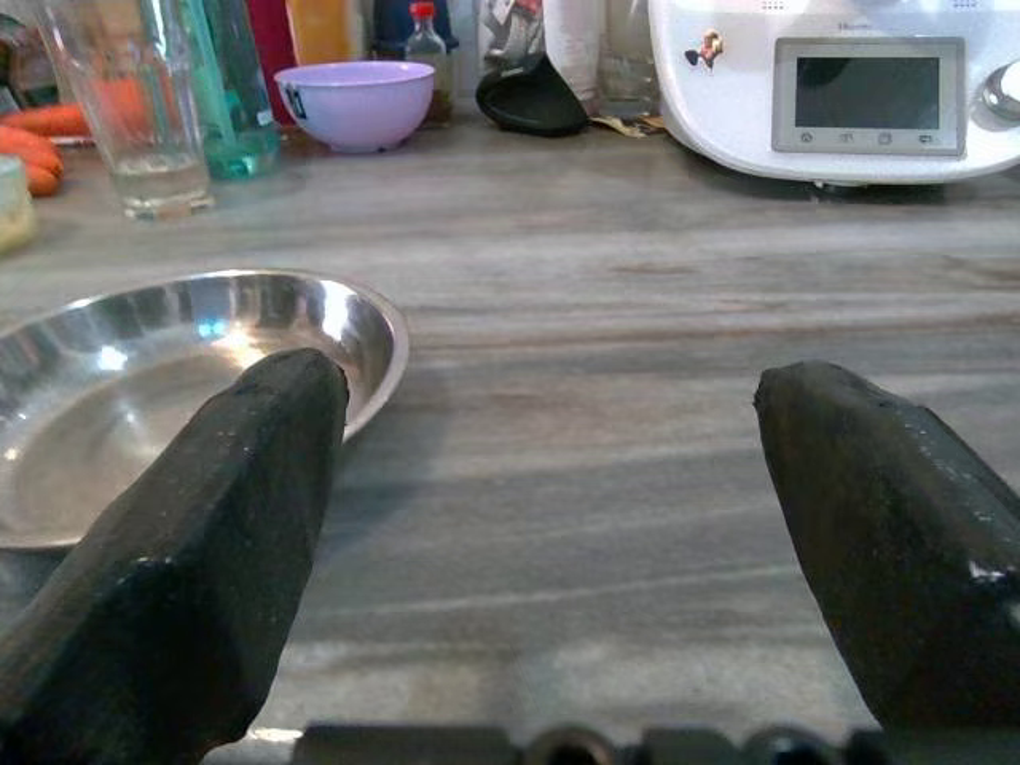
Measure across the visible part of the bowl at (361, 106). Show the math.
True span ≈ 11.8 cm
Endpoints: (287, 106), (427, 106)
Span in pixels = 427 − 287 = 140 px
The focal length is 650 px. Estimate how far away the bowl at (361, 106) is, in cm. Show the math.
Distance from the camera = focal length × true span ÷ span in pixels = 650 × 11.8 ÷ 140 = 54.8 cm
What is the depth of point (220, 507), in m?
0.062
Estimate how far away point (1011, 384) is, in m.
0.227
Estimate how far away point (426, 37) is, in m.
0.617
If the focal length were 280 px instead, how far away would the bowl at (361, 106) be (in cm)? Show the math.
Distance from the camera = focal length × true span ÷ span in pixels = 280 × 11.8 ÷ 140 = 23.6 cm
